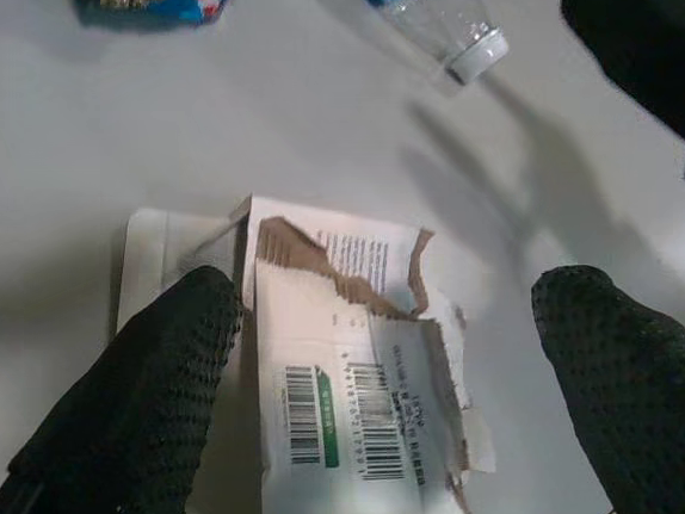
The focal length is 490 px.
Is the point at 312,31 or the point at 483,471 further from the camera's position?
the point at 312,31

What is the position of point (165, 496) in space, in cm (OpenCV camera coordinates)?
(-2.5, 3.4, 6.6)

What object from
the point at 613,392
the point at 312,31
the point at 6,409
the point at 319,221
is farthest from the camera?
the point at 312,31

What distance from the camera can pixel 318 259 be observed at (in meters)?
0.148

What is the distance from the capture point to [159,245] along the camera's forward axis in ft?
0.477

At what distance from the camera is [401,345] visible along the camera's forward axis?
0.154 metres

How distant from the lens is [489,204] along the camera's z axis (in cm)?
22.5

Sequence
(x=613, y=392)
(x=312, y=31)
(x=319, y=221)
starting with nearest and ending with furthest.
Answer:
(x=613, y=392), (x=319, y=221), (x=312, y=31)

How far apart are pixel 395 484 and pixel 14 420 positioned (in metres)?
0.098

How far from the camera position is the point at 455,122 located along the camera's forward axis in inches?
9.55

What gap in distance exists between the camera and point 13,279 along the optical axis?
0.124m

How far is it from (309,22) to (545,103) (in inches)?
6.02

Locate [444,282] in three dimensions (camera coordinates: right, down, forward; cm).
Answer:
(4.0, 1.0, 19.0)

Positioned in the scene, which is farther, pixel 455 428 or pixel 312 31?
pixel 312 31

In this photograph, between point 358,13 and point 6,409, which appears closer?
point 6,409

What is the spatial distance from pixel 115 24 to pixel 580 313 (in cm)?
18.2

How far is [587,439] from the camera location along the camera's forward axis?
78mm

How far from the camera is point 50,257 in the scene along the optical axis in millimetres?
131

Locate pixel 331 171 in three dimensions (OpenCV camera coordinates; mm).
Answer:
(-5, -34, 194)

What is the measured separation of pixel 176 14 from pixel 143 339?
156 millimetres

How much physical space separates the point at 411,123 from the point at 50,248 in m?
0.160

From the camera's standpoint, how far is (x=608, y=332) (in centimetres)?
7.6

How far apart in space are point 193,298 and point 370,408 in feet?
0.243
